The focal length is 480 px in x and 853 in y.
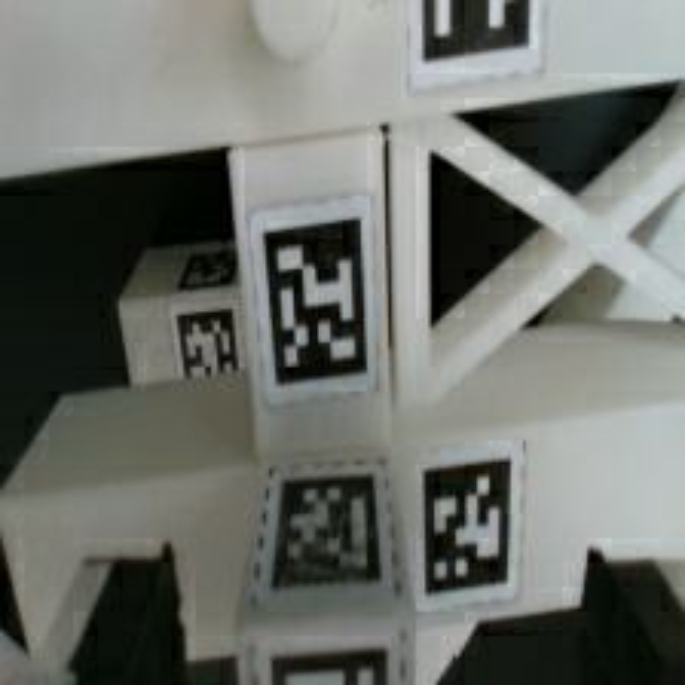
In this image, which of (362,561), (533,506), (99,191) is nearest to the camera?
(362,561)

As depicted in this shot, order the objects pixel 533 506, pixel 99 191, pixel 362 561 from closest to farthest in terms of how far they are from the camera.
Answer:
pixel 362 561 → pixel 533 506 → pixel 99 191

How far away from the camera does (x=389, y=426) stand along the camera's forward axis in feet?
0.360

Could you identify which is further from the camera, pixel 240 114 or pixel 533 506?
pixel 533 506

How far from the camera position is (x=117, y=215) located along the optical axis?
19.8 cm

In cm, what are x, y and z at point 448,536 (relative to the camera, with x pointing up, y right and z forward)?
(-2.7, 2.4, 11.4)

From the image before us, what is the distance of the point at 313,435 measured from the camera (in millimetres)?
109

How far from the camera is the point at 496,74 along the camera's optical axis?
0.092m

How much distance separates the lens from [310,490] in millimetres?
102

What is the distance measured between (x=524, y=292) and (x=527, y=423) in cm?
1.7

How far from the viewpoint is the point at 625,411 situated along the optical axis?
0.358 ft

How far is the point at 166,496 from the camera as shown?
112mm

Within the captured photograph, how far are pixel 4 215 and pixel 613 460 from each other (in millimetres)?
222

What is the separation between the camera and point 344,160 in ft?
0.315

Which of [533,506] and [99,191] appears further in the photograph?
[99,191]

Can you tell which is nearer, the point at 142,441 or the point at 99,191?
the point at 142,441

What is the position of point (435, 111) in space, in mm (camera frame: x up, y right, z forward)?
(24, 17, 93)

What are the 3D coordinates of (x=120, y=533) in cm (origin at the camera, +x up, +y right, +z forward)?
(-2.6, -5.3, 11.4)

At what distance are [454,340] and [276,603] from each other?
0.055m

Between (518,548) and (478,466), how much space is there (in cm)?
1.7

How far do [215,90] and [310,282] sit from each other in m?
0.028

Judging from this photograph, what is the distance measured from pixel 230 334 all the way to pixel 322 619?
10.8 cm

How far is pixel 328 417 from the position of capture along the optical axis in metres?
0.108
